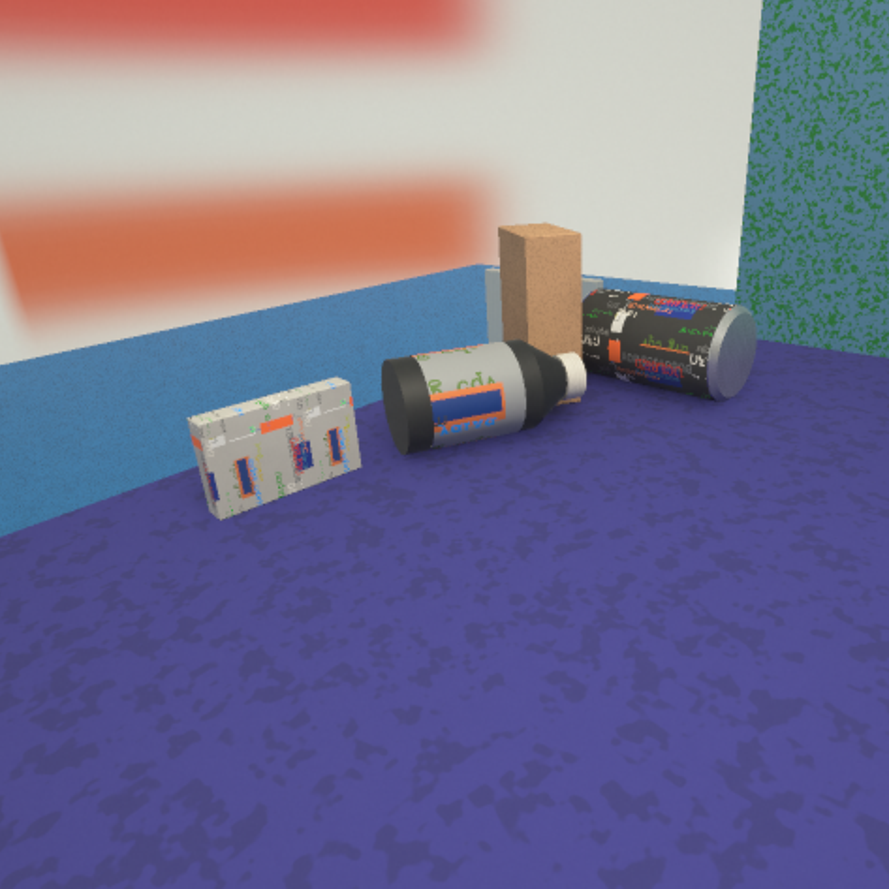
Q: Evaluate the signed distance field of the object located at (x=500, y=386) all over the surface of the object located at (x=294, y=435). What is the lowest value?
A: 1.0 inches
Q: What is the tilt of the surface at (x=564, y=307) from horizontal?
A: 90 degrees
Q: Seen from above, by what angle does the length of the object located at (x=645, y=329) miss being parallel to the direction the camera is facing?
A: 40 degrees
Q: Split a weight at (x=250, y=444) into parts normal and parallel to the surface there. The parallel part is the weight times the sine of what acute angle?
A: 90 degrees
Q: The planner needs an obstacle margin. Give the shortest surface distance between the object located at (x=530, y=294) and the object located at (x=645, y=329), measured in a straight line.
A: 0.3 inches
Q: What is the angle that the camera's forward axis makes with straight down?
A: 67 degrees
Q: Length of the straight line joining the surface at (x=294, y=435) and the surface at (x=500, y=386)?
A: 4.7 inches
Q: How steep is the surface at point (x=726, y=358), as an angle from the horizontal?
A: 89 degrees
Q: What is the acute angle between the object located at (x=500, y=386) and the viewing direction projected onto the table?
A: 73 degrees
